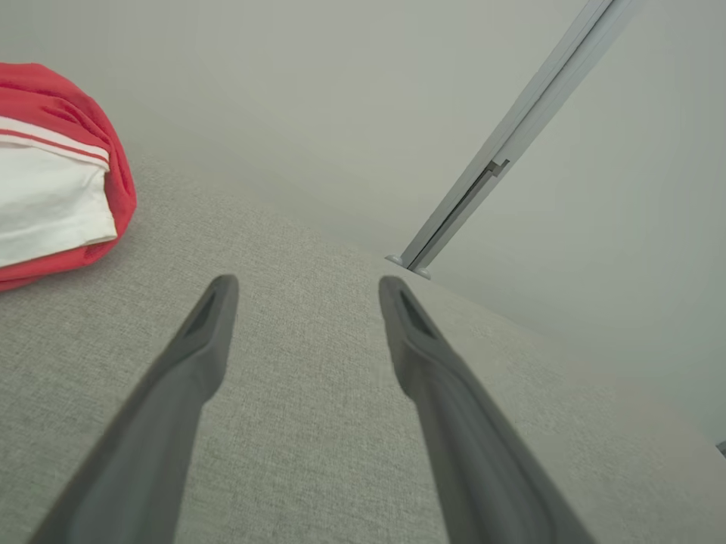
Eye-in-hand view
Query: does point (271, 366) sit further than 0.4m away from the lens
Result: no
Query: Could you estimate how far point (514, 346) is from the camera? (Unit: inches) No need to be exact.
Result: roughly 18in
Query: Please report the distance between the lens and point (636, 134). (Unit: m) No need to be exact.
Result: roughly 0.66m
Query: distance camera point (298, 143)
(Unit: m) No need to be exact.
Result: roughly 0.67m
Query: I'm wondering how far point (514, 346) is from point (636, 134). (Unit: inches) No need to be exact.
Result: roughly 19in
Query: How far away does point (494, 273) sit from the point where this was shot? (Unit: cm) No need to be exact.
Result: roughly 82cm
